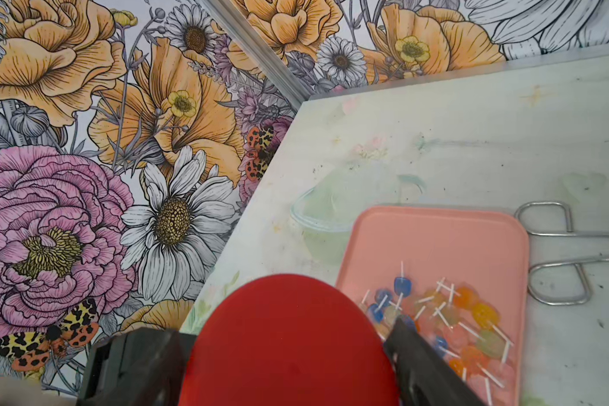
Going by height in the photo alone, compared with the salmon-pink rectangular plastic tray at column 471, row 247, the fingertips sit lower.
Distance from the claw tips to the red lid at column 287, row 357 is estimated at 1.5 centimeters.
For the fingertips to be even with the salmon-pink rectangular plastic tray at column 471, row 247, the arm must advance 21.2 centimeters.
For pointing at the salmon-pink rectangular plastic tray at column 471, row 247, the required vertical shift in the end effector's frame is down.
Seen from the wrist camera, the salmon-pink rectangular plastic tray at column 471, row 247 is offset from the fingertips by 21.5 centimeters to the right.
